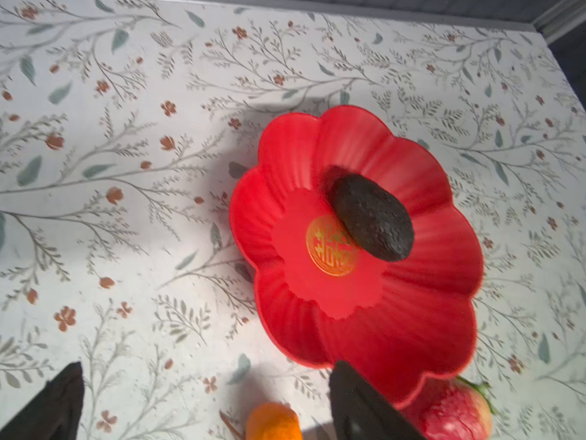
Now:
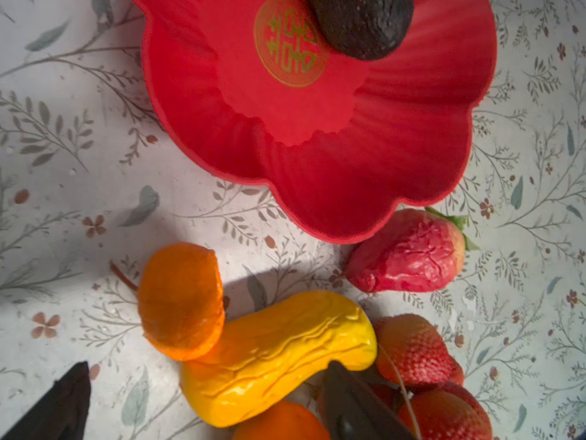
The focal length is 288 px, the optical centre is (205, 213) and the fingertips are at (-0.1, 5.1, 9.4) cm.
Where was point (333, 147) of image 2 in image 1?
[371, 319]
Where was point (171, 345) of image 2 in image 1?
out of view
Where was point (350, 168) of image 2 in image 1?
[386, 337]
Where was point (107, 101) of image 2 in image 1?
[218, 296]
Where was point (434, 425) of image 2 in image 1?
out of view
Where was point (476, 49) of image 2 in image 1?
[465, 252]
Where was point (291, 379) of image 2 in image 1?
out of view
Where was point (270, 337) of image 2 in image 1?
out of view
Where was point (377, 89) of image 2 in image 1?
[398, 273]
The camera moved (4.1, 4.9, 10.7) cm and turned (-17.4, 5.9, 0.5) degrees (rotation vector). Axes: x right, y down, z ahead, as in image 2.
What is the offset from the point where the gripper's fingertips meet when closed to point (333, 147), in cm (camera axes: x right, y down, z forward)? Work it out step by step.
In image 1: (371, 319)
Lens distortion: small, but non-square pixels can throw off triangulation
Depth by eye ≈ 20.3 cm
Right of the camera ≈ 9.0 cm
Down from the camera ≈ -4.3 cm
From the fingertips = (right, down, depth) − fingertips = (9.0, -4.3, 20.3) − (-0.1, 5.1, 9.4) = (9.1, -9.4, 10.9) cm
Between the fingers? no
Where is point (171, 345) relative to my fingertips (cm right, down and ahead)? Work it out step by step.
In image 1: out of view, so can't triangulate
Depth by eye ≈ 12.8 cm
Right of the camera ≈ -1.5 cm
Down from the camera ≈ 5.5 cm
From the fingertips = (right, down, depth) − fingertips = (-1.5, 5.5, 12.8) − (-0.1, 5.1, 9.4) = (-1.4, 0.4, 3.4) cm
Between the fingers? no
